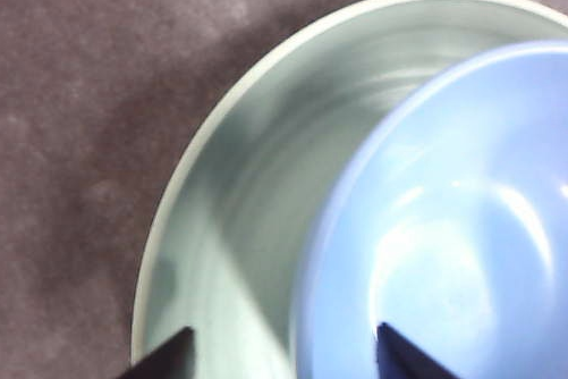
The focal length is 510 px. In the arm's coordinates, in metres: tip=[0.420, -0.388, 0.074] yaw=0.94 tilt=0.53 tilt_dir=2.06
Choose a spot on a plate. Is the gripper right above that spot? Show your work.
Plate: pixel (260, 167)
Spot straight below the gripper: (291, 340)
Offset right in the image ≈ -0.003 m
Offset up in the image ≈ 0.047 m
Image right, in the arm's axes = (cos(yaw), sin(yaw)) = (cos(0.94), sin(0.94)) = (0.590, 0.808)
Image up, in the arm's axes = (-sin(yaw), cos(yaw)) = (-0.808, 0.590)
Move = offset right * image right + offset up * image up = -0.003 * (0.590, 0.808) + 0.047 * (-0.808, 0.590) = (-0.040, 0.025) m
Goal = tip + move = (0.420, -0.388) + (-0.040, 0.025) = (0.380, -0.363) m
Distance to move = sqrt((-0.040)^2 + 0.025^2) = 0.047 m
Lined up (within 0.02 m)? 0.047 >= 0.02, so no
